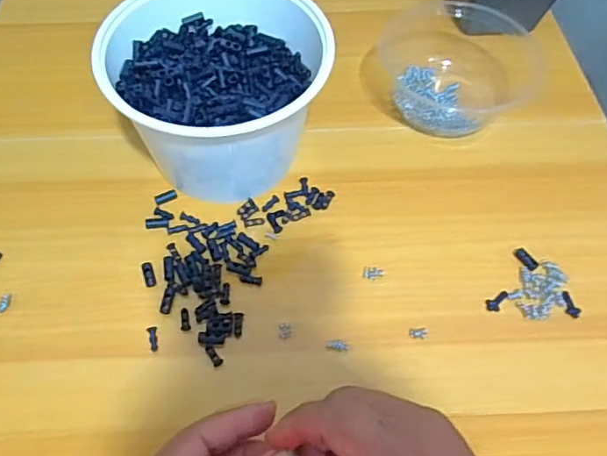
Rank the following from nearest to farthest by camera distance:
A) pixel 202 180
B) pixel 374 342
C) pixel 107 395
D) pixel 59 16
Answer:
pixel 107 395, pixel 374 342, pixel 202 180, pixel 59 16

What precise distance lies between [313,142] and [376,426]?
0.917ft

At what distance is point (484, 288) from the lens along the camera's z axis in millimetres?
412

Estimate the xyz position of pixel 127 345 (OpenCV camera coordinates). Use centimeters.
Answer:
(-12.2, 8.1, 37.1)

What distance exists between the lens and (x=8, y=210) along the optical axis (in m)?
0.421

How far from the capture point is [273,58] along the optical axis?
0.436 m

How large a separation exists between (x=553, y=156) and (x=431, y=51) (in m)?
0.166

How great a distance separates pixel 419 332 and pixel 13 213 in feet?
1.069

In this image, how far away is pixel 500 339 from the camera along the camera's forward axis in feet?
1.277

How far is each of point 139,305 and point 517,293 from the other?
0.277 m

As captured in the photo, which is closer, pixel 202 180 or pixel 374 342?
pixel 374 342

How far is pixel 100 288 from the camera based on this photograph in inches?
15.47

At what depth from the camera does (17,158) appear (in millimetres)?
451

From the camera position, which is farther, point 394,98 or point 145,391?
point 394,98

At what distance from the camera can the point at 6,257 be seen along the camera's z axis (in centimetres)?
40.3

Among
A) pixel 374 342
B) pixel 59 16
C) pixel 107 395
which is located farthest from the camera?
pixel 59 16

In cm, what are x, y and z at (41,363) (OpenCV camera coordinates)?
(-17.8, 9.2, 36.3)

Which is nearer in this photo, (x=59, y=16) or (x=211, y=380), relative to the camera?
(x=211, y=380)

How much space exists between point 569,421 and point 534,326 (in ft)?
0.212

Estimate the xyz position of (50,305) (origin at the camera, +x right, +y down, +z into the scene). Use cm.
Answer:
(-18.4, 5.6, 38.6)

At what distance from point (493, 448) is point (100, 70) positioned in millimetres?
356

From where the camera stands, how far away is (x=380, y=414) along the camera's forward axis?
0.822 ft

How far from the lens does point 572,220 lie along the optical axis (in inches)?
17.69
